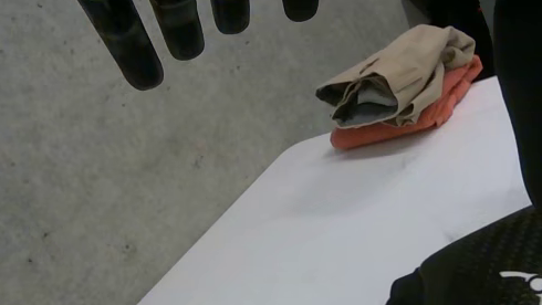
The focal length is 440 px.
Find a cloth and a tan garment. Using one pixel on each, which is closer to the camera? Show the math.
Cloth: at (458, 80), depth ~ 66.5 cm
Tan garment: at (389, 87), depth ~ 57.7 cm
Depths: 57.7 < 66.5
Answer: tan garment
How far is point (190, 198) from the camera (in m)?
0.789
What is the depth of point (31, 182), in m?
0.597
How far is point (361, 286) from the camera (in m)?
0.417
